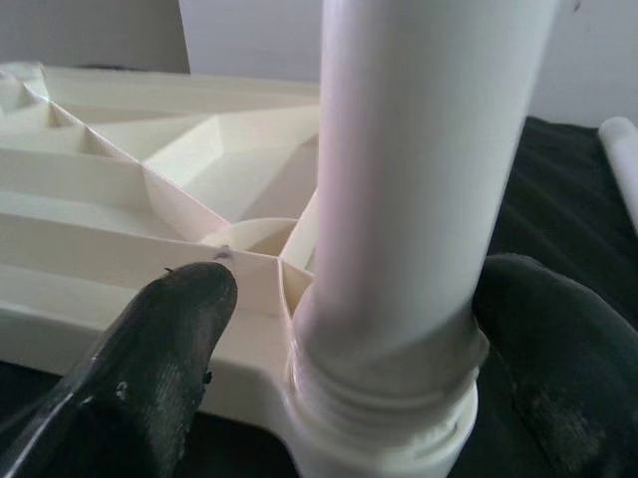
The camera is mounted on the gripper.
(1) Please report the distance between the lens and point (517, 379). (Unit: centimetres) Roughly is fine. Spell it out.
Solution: seven centimetres
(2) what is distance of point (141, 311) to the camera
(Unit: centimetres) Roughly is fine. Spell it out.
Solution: seven centimetres
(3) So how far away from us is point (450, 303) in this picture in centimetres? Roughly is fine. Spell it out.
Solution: eight centimetres
